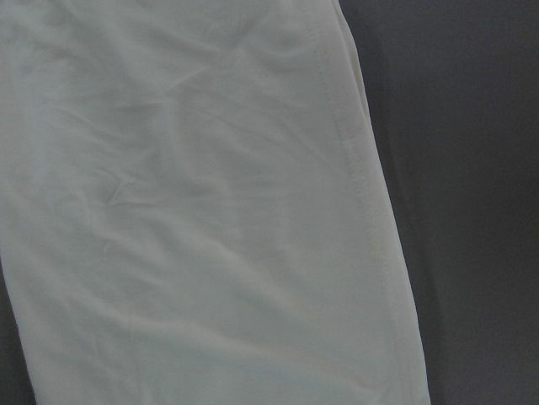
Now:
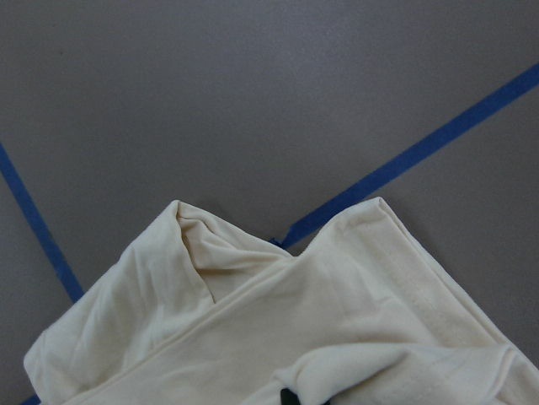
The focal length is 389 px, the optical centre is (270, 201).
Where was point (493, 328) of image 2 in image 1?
[361, 108]
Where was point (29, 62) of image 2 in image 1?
out of view
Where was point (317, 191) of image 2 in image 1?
out of view
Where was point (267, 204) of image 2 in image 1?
out of view
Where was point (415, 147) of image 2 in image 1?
out of view
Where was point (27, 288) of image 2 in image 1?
out of view
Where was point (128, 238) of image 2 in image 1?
out of view
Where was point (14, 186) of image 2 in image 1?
out of view
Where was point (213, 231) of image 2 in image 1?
out of view
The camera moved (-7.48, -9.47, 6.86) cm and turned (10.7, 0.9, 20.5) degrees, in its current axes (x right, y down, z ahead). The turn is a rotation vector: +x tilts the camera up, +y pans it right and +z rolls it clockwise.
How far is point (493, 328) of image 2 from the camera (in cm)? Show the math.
In image 1: (361, 108)
Lens distortion: small
Corrected for the turn = (361, 108) rotated by (-10.7, -0.9, -20.5) degrees = (327, 157)
Disparity in y = 157 - 328 = -171 px
Pixels from centre = 157 - 201 = -44 px
Depth = (focal length * move down - pixels from centre * move ahead) / disparity = (389 * (-9.47) - (-44) * 6.86) / (-171) = (-3683.83 - (-301.84)) / (-171) = -3381.99 / (-171) = 19.8 cm
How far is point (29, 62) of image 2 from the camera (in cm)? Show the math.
In image 1: out of view, so can't triangulate
Depth by eye ≈ 26.7 cm
